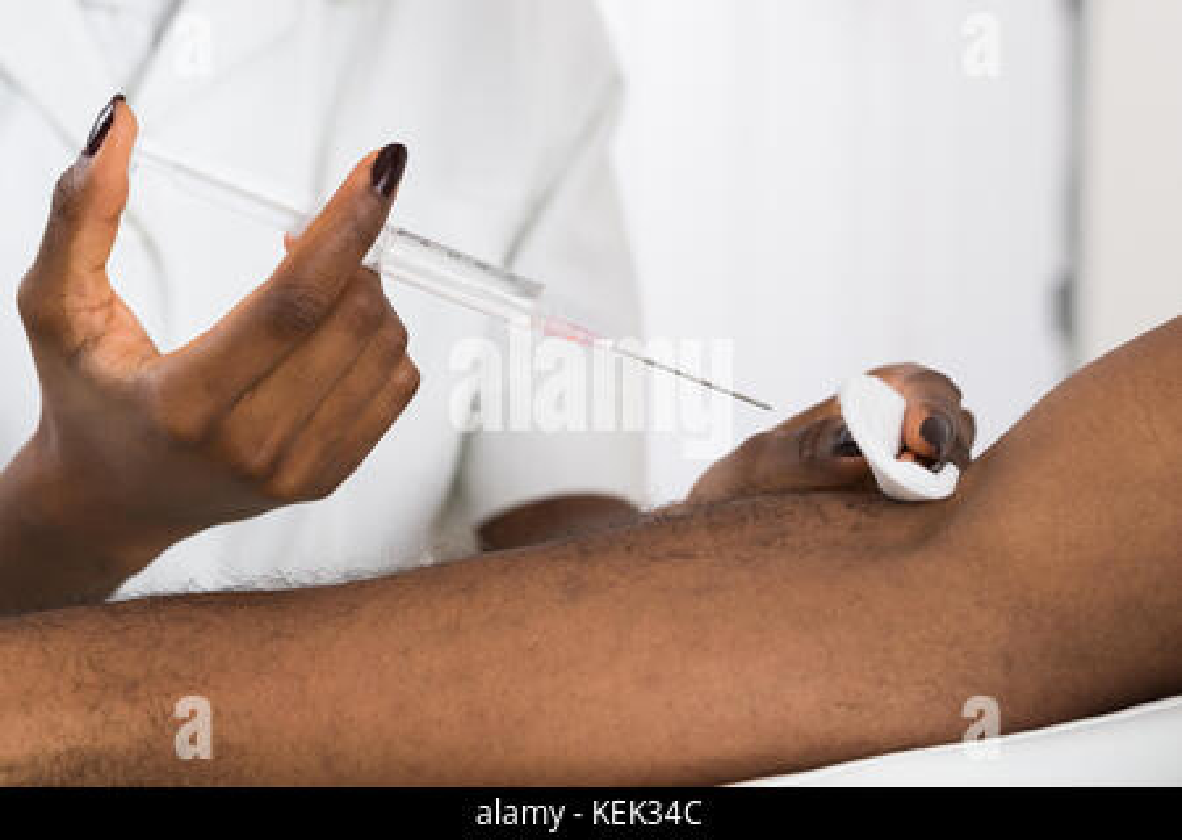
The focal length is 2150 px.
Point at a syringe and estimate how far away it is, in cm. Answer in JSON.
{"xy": [416, 266], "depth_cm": 55.6}
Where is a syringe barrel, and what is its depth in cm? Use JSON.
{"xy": [453, 276], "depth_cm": 55.7}
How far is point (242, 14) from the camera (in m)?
0.75
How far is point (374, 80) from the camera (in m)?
0.77
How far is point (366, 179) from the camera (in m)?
0.51
